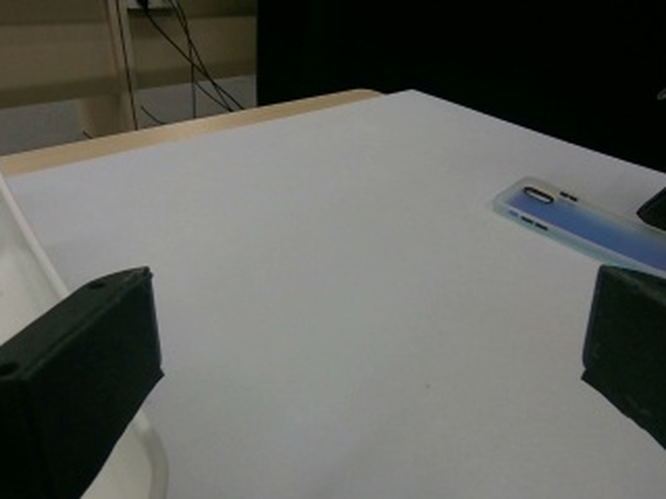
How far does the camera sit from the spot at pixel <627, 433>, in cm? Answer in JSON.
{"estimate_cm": 22.1}
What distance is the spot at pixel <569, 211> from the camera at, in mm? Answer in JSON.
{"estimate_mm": 406}
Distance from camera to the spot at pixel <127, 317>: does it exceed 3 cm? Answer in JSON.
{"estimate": true}
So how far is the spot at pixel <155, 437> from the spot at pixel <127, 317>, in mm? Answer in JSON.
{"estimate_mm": 25}
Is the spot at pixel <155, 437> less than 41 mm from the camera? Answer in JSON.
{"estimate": false}
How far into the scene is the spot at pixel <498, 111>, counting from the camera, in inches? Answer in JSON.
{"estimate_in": 41.1}
